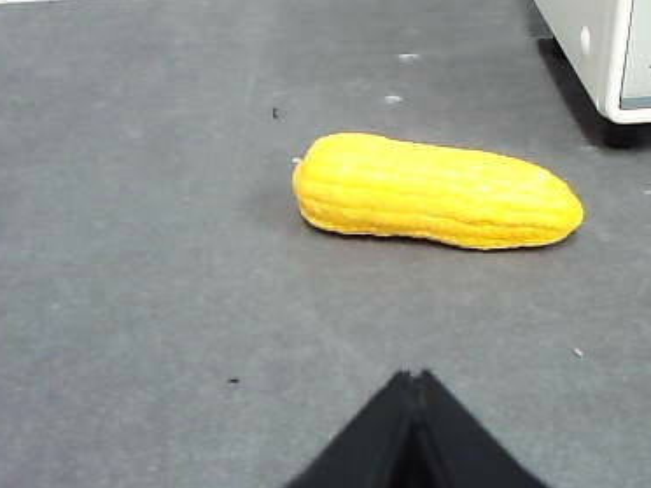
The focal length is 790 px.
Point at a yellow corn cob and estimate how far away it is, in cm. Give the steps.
Position in the image: (373, 184)
Edges: (293, 176), (581, 210)
Apparent span = √((581 − 293)² + (210 − 176)²) = 290 px
Real span ≈ 13.4 cm
Depth = focal length × real span / apparent span = 790 × 13.4 / 290 = 36.5 cm
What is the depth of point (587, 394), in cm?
28.9
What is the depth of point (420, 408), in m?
0.113
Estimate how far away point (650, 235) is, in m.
0.374
